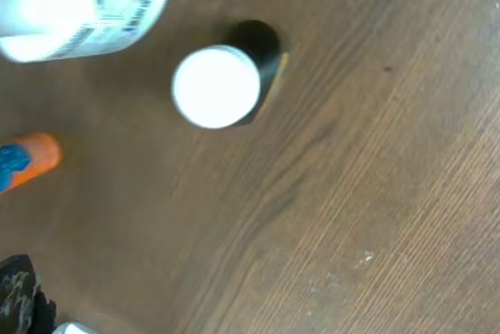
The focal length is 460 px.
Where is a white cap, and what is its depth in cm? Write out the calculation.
Pixel: (219, 75)
Endpoints: (172, 86), (259, 86)
Size in the image = 259 − 172 = 87 px
Physical size ≈ 3.2 cm
Depth = focal length × physical size / size in the image = 460 × 3.2 / 87 = 16.9 cm
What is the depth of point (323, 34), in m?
0.27
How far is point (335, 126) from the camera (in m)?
0.27
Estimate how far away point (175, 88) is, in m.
0.17
